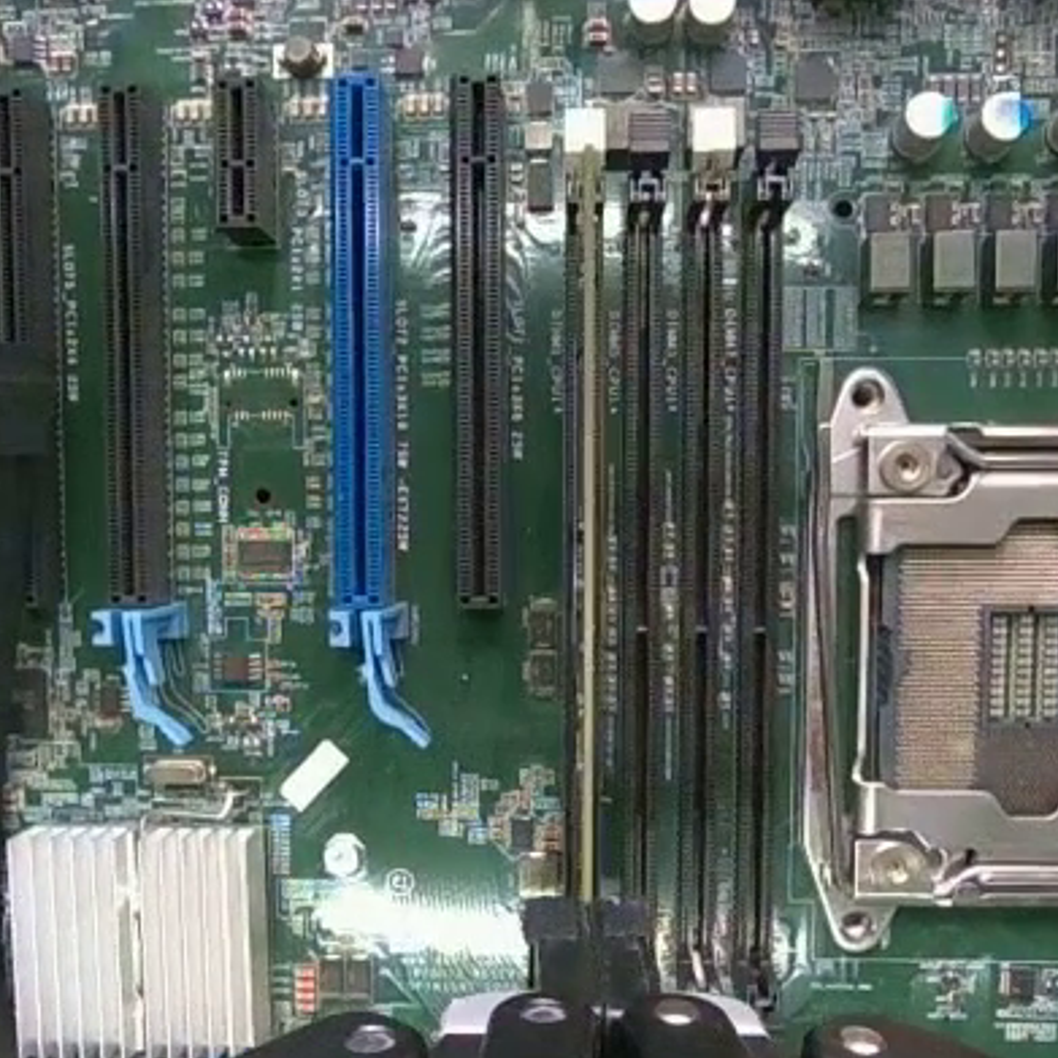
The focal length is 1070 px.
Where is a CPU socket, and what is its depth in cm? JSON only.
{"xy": [1035, 661], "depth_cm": 18.7}
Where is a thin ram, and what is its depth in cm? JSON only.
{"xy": [591, 526], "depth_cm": 18.5}
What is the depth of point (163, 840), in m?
0.192
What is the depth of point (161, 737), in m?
0.198
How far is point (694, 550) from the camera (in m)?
0.189
